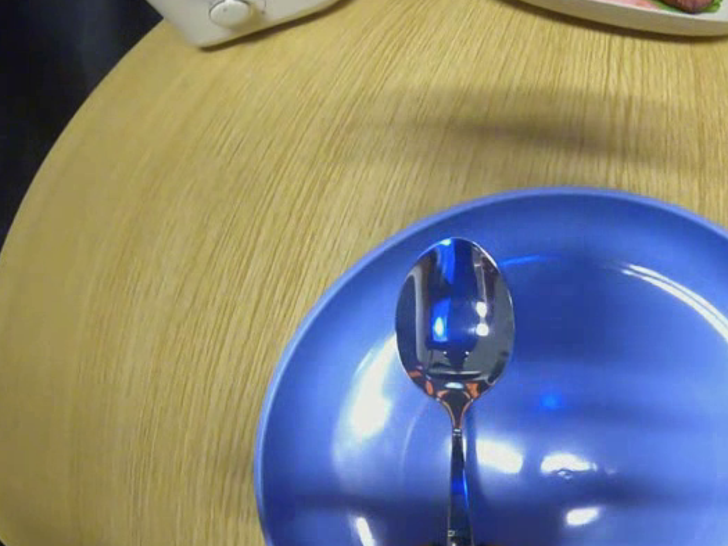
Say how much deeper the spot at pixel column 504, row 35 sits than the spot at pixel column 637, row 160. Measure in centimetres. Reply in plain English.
It's 4.7 centimetres deeper.

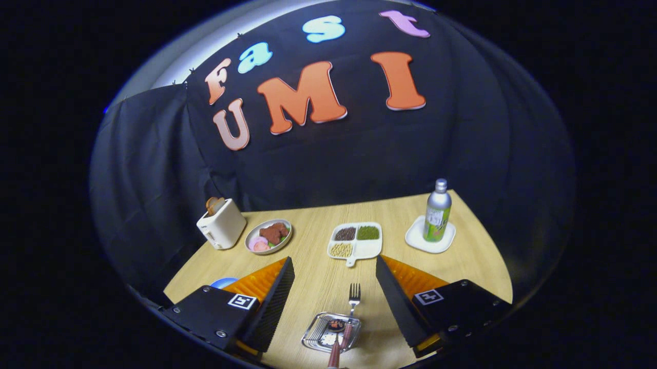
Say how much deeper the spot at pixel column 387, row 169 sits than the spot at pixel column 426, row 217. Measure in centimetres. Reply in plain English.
It's 27.3 centimetres deeper.

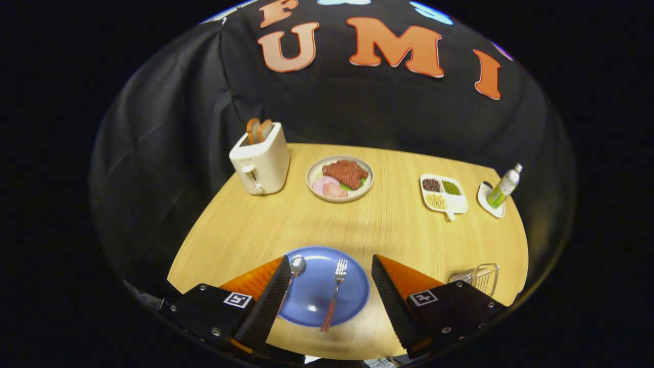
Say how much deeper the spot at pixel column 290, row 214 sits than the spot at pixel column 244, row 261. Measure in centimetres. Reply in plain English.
It's 10.1 centimetres deeper.

